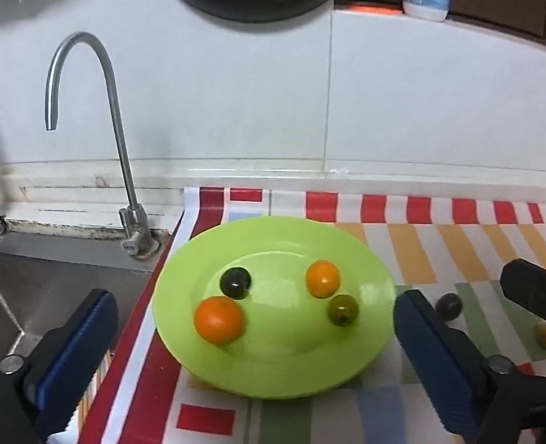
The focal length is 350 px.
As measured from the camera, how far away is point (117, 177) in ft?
1.443

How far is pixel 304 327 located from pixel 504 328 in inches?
8.07

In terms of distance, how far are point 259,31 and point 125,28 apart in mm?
161

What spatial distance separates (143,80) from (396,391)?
0.420m

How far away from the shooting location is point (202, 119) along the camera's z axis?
1.330 ft

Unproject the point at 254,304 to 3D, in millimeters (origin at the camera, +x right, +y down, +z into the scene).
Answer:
(-16, 76, 314)

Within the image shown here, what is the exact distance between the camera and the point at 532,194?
1.423 feet

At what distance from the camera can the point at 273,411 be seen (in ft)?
0.756

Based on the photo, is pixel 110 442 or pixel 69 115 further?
pixel 69 115

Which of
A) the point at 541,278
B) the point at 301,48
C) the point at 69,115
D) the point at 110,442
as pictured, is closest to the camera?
the point at 541,278

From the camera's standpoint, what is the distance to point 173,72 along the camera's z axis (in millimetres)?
370

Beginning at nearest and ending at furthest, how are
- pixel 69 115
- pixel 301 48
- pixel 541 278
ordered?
pixel 541 278
pixel 301 48
pixel 69 115

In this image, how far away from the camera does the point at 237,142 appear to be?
1.390 ft

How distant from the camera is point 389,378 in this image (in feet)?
0.818

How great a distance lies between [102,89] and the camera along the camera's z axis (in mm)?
379

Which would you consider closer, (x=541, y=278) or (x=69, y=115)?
(x=541, y=278)

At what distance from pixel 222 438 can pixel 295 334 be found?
11.0cm

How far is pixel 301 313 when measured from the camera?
306 mm

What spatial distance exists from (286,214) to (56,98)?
306 mm

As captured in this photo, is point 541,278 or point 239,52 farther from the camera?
point 239,52

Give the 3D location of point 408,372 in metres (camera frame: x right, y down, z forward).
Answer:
(0.113, 0.126, 0.253)

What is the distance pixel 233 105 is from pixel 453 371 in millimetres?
378

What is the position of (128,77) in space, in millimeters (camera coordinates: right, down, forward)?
(-178, -176, 371)
